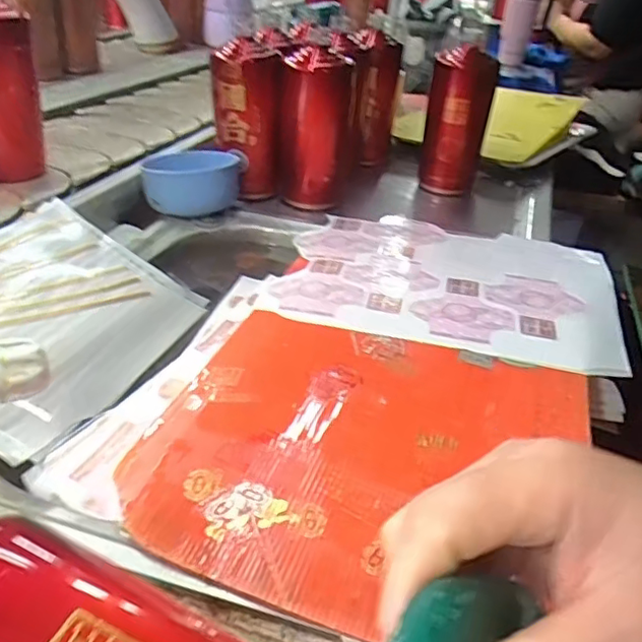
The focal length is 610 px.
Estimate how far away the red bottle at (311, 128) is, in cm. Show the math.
Edges: (318, 44), (309, 210)
Real size: about 19.9 cm
Apparent size = sqrt((318 - 309)^2 + (210 - 44)^2) = 166 px
Distance from the camera = focal length * real size / apparent size = 610 * 19.9 / 166 = 73.1 cm
